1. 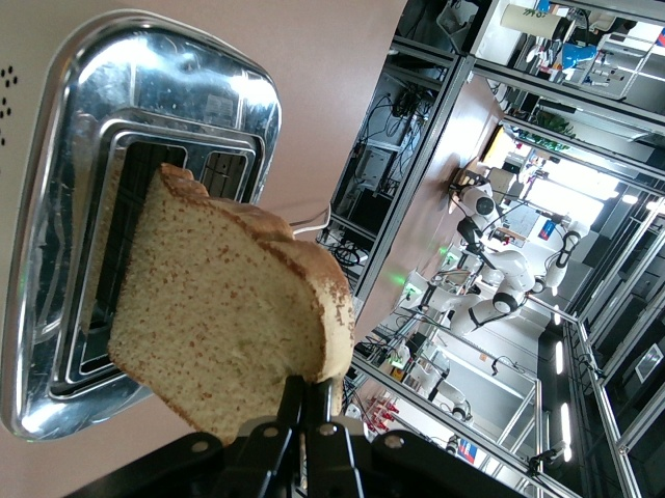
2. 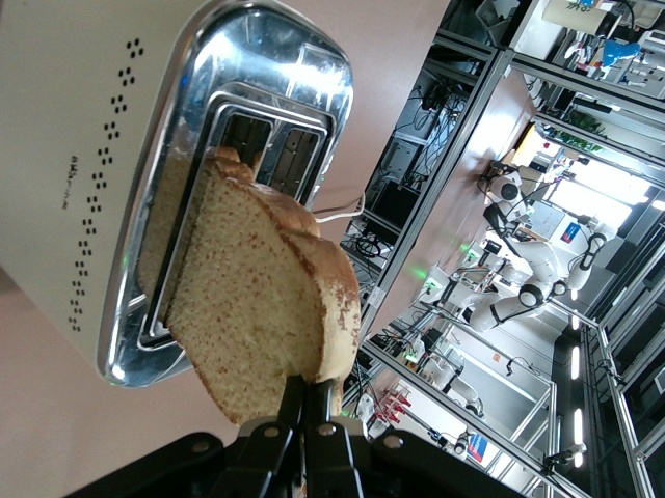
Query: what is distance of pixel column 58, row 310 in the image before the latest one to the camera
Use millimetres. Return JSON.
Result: {"value_mm": 193}
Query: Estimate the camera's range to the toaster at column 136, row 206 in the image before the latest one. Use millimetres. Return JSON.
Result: {"value_mm": 217}
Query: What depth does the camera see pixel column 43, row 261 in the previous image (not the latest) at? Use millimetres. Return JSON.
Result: {"value_mm": 177}
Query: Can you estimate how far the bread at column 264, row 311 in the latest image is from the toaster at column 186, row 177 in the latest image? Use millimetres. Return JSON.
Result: {"value_mm": 82}
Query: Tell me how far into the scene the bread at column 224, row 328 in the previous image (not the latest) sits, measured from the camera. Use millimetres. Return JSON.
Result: {"value_mm": 164}
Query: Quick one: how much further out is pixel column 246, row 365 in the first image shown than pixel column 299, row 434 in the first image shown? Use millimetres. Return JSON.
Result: {"value_mm": 30}
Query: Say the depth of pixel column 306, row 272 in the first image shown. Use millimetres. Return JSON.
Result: {"value_mm": 140}
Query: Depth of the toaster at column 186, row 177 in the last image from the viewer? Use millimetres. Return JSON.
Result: {"value_mm": 198}
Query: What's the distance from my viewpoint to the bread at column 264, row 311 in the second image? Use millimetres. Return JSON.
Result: {"value_mm": 165}
